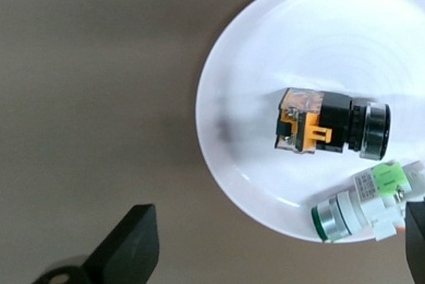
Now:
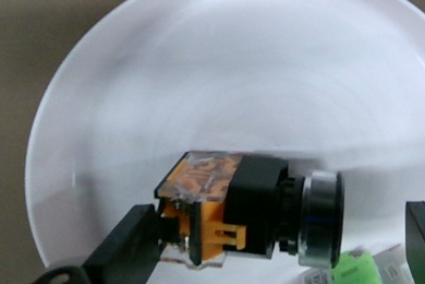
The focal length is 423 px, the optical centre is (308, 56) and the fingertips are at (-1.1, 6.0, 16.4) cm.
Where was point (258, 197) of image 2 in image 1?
[339, 113]
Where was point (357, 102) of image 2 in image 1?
[399, 63]
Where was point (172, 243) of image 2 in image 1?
[285, 137]
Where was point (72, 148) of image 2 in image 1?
[218, 81]
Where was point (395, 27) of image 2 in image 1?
out of view
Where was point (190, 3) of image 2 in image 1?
out of view
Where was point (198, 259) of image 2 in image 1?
[301, 147]
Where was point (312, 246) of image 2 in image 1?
[370, 145]
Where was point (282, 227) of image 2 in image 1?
[353, 131]
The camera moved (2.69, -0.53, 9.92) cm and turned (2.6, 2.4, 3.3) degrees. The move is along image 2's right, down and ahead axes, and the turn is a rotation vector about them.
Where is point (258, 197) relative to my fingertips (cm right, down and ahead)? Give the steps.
Match in image 1: (339, 113)
Lens distortion: small
With the camera's turn undone = (339, 113) rotated by (-2.6, -2.4, -3.3) degrees = (325, 131)
Shift in x = 325 - 258 = 67 px
Pixels from centre = 325 - 308 = 17 px
Depth = (focal length × move right - pixels from centre × move ahead) / shift = (423 × 2.69 - 17 × 9.92) / 67 = (1137.87 - 168.64) / 67 = 969.23 / 67 = 14.5 cm
Right of the camera = (x - centre x) × depth / focal length = (258 - 308) × 14.5 / 423 = -1.7 cm
Down from the camera = (y - centre y) × depth / focal length = (197 - 56) × 14.5 / 423 = 4.8 cm
Offset = (right, down, depth) - fingertips = (-1.7, 4.8, 14.5) - (-1.1, 6.0, 16.4) = (-0.6, -1.2, -1.9) cm
Would closing now pinch that exact spot? maybe
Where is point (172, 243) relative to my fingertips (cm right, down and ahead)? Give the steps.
Match in image 1: (285, 137)
Lens distortion: small
With the camera's turn undone = (285, 137) rotated by (-2.6, -2.4, -3.3) degrees = (272, 159)
Shift in x = 272 - 172 = 100 px
Pixels from centre = 272 - 308 = -36 px
Depth = (focal length × move right - pixels from centre × move ahead) / shift = (423 × 2.69 - (-36) × 9.92) / 100 = (1137.87 - (-357.12)) / 100 = 1494.99 / 100 = 14.9 cm
Right of the camera = (x - centre x) × depth / focal length = (172 - 308) × 14.9 / 423 = -4.8 cm
Down from the camera = (y - centre y) × depth / focal length = (243 - 56) × 14.9 / 423 = 6.6 cm
Offset = (right, down, depth) - fingertips = (-4.8, 6.6, 14.9) - (-1.1, 6.0, 16.4) = (-3.7, 0.6, -1.5) cm
Would closing now pinch that exact spot? maybe
